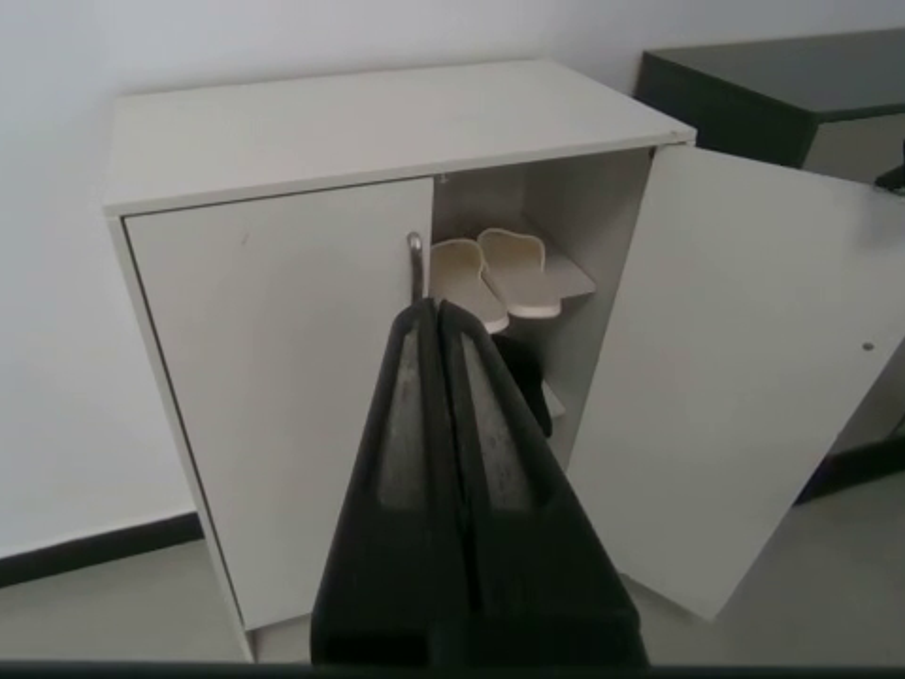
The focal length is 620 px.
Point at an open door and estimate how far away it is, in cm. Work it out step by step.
Pixel: (766, 359)
Edge pixels: (623, 275), (844, 423)
Span in the image = sqrt((844 - 623)^2 + (423 - 275)^2) = 266 px
Actual span ≈ 24.1 cm
Depth = focal length * actual span / span in the image = 620 * 24.1 / 266 = 56.2 cm
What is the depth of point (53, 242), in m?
0.67
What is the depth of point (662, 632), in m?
0.94
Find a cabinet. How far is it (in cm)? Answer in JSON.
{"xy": [349, 123], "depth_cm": 52.1}
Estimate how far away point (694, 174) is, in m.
0.53
